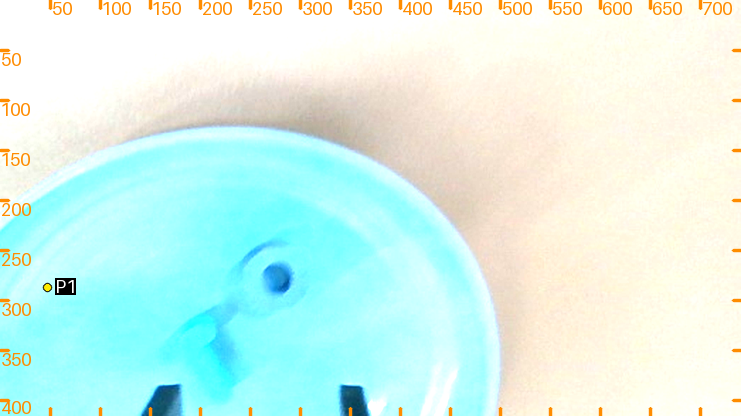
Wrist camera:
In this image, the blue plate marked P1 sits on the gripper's left.
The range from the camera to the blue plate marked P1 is 0.183 metres.
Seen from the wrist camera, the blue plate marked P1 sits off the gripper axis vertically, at 0.033 metres up.
